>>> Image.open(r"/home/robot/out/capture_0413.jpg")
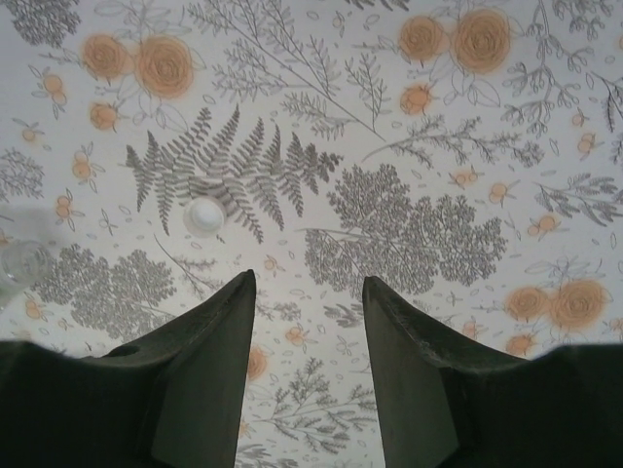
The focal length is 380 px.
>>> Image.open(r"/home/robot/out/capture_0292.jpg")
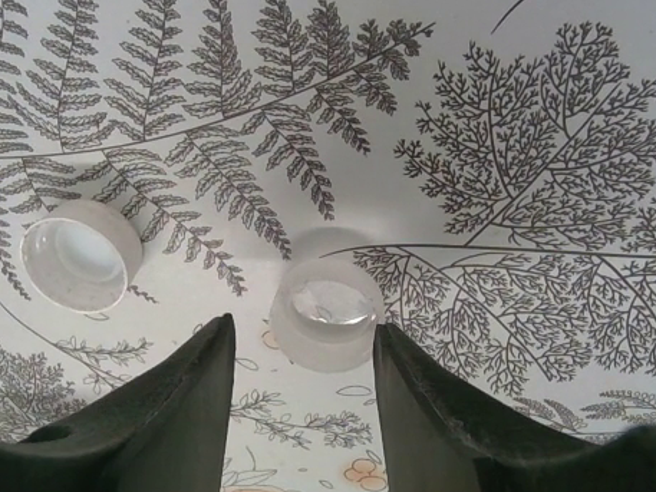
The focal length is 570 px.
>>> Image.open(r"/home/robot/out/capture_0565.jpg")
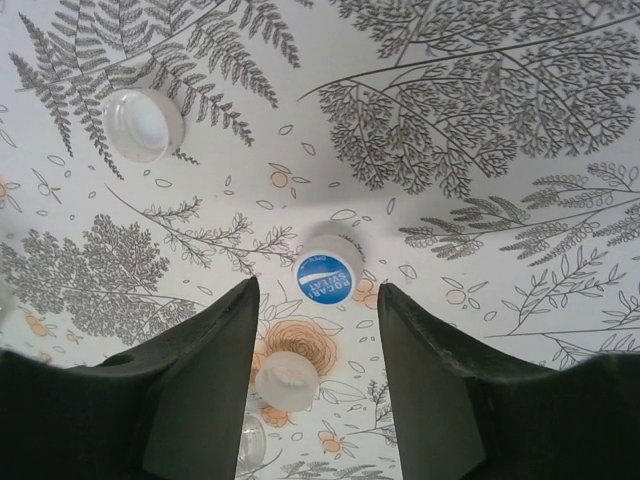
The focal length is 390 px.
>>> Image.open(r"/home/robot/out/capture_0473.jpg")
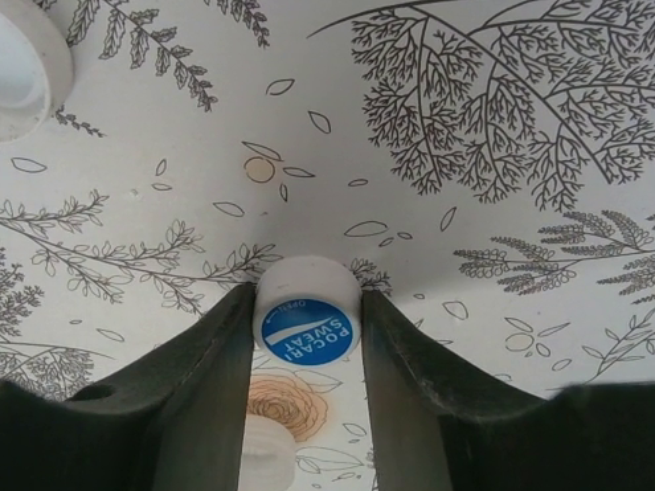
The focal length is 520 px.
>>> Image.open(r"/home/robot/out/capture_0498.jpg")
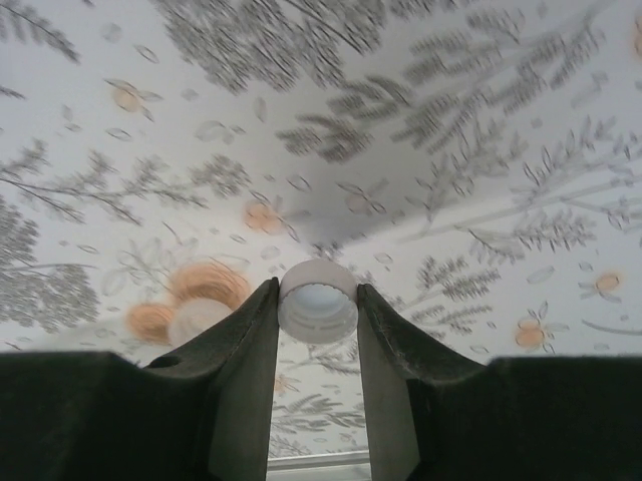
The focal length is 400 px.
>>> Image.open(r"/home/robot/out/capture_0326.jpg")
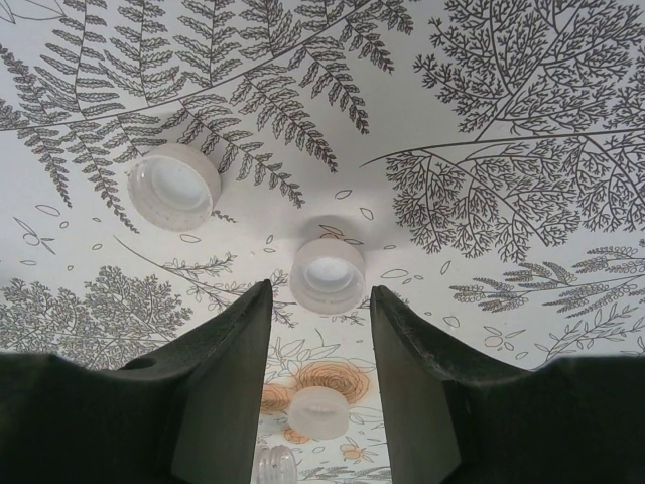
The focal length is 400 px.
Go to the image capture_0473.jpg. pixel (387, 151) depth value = 12.4 cm.
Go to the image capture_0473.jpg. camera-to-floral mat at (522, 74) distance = 11.3 cm.
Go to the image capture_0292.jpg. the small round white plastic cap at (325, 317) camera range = 17.1 cm.
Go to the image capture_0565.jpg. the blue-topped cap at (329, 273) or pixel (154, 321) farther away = Pixel (154, 321).
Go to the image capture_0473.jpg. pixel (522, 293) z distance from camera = 14.8 cm.
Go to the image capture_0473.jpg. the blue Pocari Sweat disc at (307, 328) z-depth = 13.7 cm.
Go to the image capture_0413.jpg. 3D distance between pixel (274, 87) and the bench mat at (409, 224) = 14.1 cm.
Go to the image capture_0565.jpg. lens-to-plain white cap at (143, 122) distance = 17.1 cm.
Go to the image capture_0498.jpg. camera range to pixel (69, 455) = 3.0 cm.
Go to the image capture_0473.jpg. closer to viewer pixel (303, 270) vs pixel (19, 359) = Pixel (303, 270).
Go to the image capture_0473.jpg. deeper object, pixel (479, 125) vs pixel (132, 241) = Pixel (132, 241).
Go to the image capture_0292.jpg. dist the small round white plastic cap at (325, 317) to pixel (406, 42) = 8.1 cm.
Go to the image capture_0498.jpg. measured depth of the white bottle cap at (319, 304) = 13.5 cm.
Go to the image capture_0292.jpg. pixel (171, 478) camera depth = 7.9 cm.
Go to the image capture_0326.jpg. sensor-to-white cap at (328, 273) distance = 16.9 cm.
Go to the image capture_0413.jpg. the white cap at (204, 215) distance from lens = 28.4 cm.
